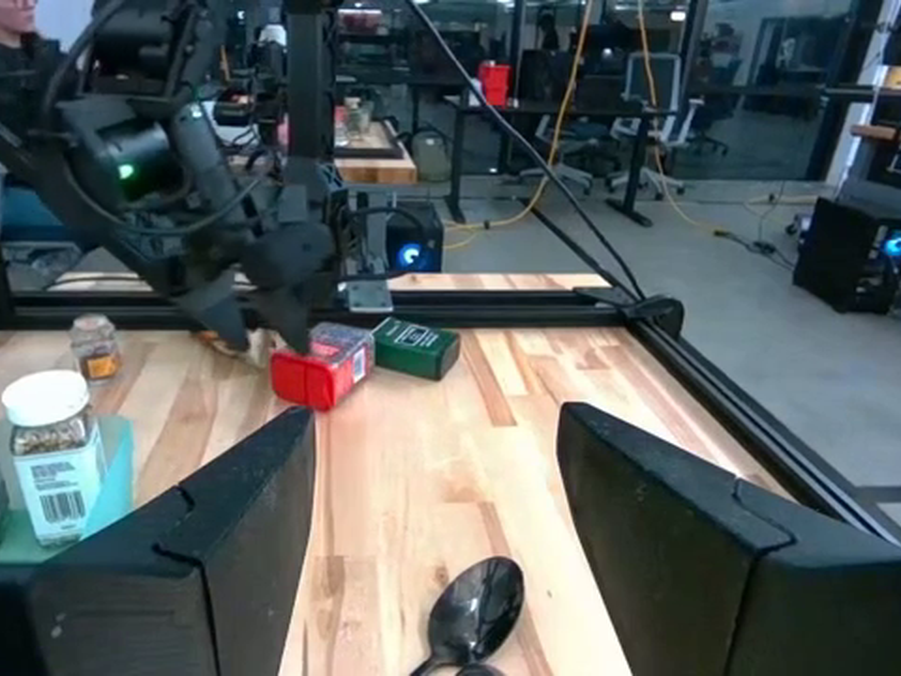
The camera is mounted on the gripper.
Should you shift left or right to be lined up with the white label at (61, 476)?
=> Left.
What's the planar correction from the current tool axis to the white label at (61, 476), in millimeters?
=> Left 211 millimeters / down 150 millimeters.
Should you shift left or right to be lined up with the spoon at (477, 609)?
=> Right.
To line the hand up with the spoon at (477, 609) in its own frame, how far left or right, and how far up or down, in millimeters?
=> Right 37 millimeters / down 209 millimeters.
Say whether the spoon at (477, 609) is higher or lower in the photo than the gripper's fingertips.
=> Lower.
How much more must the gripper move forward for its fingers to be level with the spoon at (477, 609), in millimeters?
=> 173 millimeters.
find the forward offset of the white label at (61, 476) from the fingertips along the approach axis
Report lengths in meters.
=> 0.217 meters.
